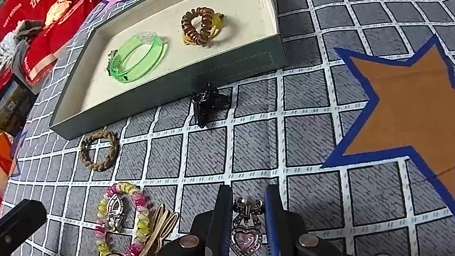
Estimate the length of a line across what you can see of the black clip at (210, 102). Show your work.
True size ~ 3.0 cm
Opposite edges: (193, 115), (223, 93)
Size in the image = sqrt((223 - 193)**2 + (115 - 93)**2) = 37 px
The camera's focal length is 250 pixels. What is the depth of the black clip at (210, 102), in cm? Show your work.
Depth = focal length * true size / size in the image = 250 * 3.0 / 37 = 20.3 cm
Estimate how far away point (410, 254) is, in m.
0.107
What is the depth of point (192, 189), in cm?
17.6
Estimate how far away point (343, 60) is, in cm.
18.6
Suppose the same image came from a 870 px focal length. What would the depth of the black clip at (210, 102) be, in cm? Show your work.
Depth = focal length * true size / size in the image = 870 * 3.0 / 37 = 70.5 cm
